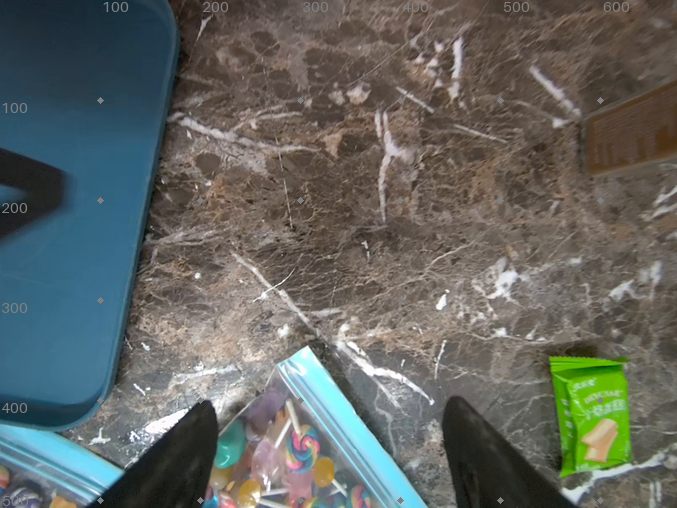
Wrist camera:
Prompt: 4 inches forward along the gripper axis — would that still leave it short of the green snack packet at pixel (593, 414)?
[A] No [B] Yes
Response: [A]

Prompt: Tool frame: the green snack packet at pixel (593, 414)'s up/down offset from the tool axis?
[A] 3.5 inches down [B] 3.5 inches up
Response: [A]

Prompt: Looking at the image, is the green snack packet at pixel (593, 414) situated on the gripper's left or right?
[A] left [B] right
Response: [B]

